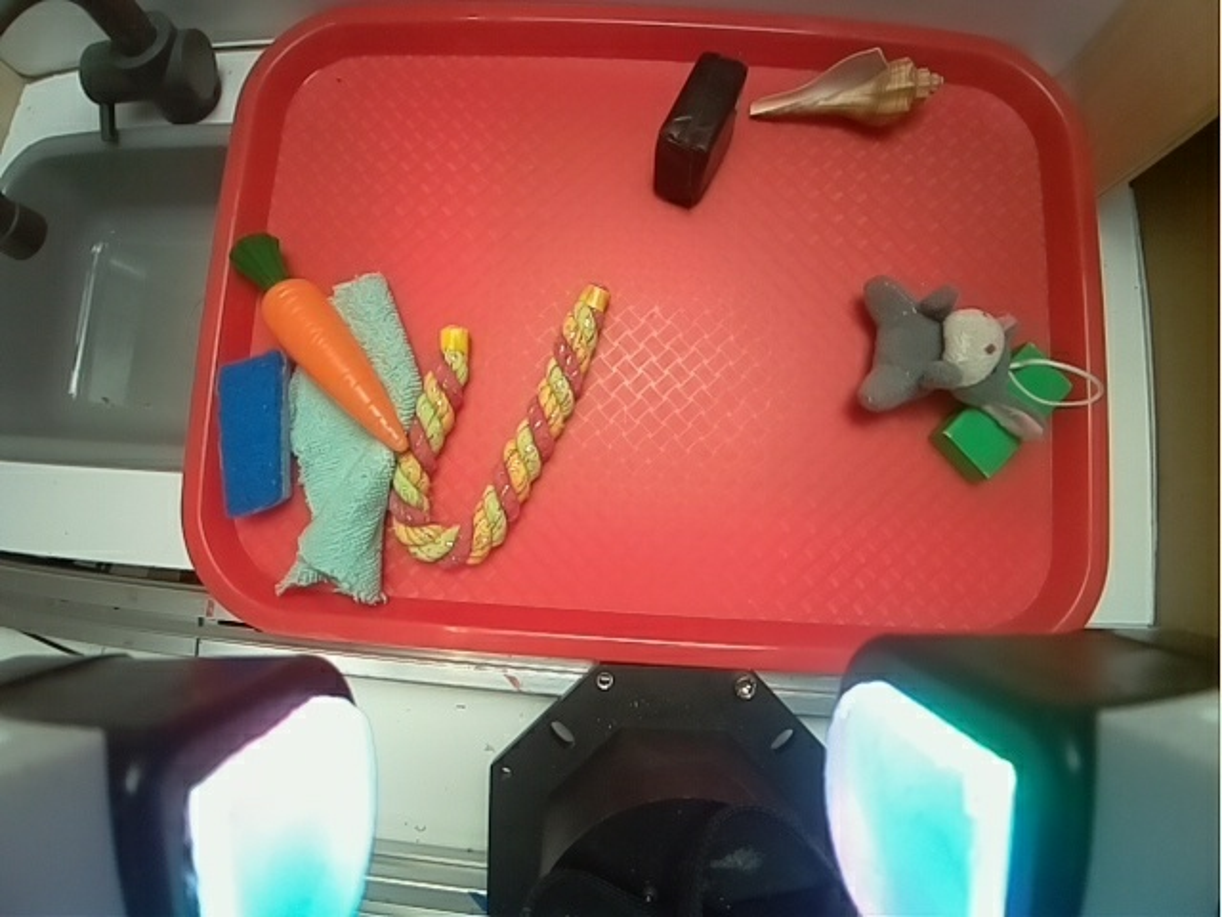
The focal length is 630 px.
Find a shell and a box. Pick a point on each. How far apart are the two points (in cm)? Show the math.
Shell: at (850, 90), depth ≈ 28.3 cm
Box: at (697, 128), depth ≈ 26.3 cm
Gap across the image ≈ 8.3 cm
Depth gap = 28.3 − 26.3 = 2.0 cm
Distance = √(gap across the image² + depth gap²) = √(8.3² + 2.0²) = 8.5 cm
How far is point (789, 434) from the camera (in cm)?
28.7
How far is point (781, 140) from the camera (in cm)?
29.9
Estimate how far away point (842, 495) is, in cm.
28.4
